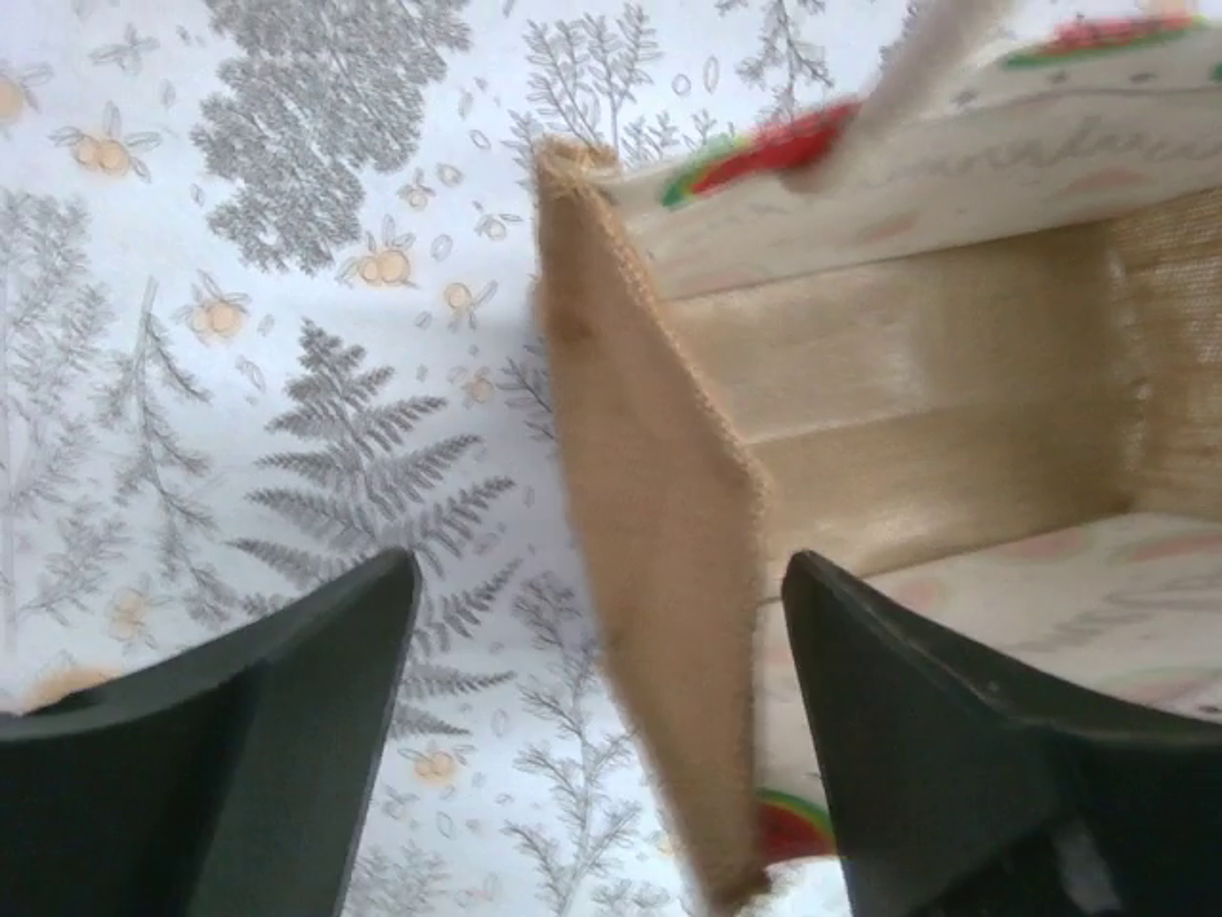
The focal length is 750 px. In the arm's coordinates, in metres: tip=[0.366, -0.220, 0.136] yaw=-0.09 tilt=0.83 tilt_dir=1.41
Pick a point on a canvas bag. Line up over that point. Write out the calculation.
Canvas bag: pixel (930, 348)
Spot straight below the gripper: (578, 508)
Offset right in the picture ≈ 0.129 m
Offset up in the picture ≈ 0.057 m
Picture right, in the arm's axes = (cos(yaw), sin(yaw)) = (cos(-0.09), sin(-0.09)) = (0.996, -0.090)
Picture up, in the arm's axes = (-sin(yaw), cos(yaw)) = (0.090, 0.996)
Move = offset right · picture right + offset up · picture up = 0.129 · (0.996, -0.090) + 0.057 · (0.090, 0.996) = (0.134, 0.045) m
Goal = tip + move = (0.366, -0.220) + (0.134, 0.045) = (0.500, -0.175) m
Distance to move = √(0.134² + 0.045²) = 0.141 m
Lined up to begin with (within 0.02 m)? 0.141 ≥ 0.02, so no
